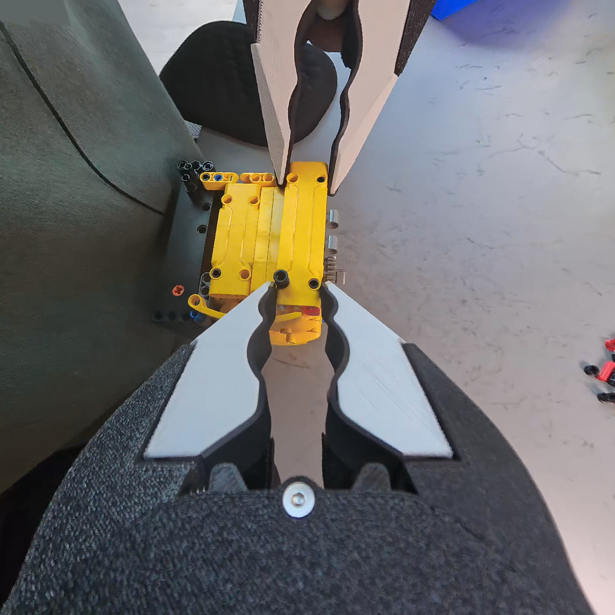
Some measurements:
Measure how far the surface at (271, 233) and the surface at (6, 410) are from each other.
13.7 cm
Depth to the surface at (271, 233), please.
16.4 cm
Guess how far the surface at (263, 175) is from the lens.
17.8 cm
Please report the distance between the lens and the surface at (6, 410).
10.7 cm
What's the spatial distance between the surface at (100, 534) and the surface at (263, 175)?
17.7 cm
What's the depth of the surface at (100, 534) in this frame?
4.9 cm
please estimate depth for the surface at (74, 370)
13.1 cm
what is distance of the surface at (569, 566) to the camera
4.7 cm
